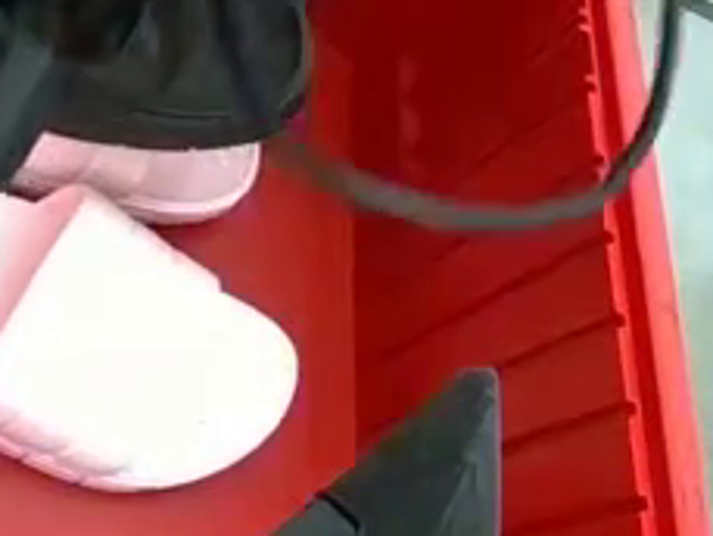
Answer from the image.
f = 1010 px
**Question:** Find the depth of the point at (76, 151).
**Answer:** 423 mm

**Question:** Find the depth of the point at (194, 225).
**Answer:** 499 mm

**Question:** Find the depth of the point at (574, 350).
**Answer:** 365 mm

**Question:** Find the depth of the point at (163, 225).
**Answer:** 493 mm

